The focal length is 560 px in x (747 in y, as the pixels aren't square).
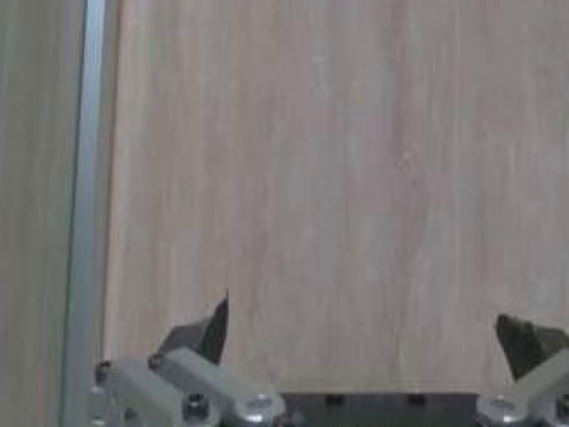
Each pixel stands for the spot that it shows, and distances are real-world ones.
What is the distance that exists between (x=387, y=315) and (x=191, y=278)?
7.88 inches

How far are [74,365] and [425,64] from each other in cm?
41.7

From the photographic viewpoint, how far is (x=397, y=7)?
590 millimetres

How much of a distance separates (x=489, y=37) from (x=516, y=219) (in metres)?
0.151

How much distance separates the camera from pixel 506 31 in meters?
0.578

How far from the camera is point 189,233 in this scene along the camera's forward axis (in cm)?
58.4

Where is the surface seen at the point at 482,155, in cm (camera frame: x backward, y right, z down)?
(-56.6, 20.8, -4.5)

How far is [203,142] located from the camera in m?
0.592

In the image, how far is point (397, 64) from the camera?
1.914 feet

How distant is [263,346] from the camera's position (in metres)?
0.565

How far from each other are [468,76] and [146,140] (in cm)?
34.5

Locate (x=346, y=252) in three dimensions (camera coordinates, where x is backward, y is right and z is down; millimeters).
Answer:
(-567, 63, 30)

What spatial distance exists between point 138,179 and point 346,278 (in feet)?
0.747

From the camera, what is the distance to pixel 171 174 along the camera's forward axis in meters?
0.592

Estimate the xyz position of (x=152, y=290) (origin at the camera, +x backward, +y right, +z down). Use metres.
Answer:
(-0.581, -0.131, 0.057)

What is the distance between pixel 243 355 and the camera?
565 millimetres

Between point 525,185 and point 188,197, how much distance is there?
35.5 cm

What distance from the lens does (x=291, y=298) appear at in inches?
22.33
